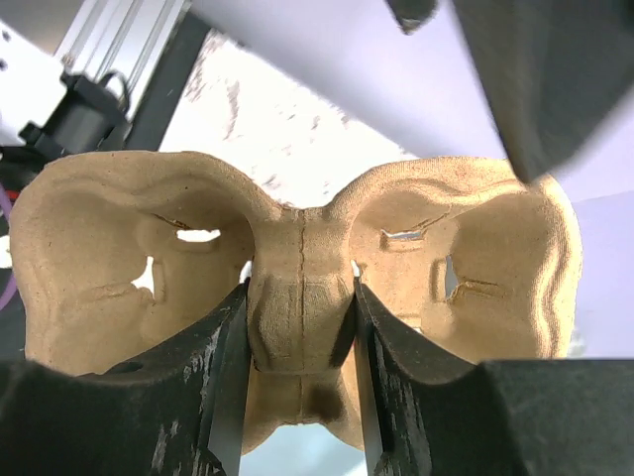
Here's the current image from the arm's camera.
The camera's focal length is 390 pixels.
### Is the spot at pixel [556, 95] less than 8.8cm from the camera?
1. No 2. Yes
2

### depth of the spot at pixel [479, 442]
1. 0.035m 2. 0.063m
1

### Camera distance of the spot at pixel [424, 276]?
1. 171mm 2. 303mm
1

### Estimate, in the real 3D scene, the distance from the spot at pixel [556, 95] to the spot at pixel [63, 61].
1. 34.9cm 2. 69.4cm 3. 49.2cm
3

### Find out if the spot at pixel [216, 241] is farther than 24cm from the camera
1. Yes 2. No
2

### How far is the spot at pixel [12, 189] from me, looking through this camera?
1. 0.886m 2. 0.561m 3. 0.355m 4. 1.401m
3

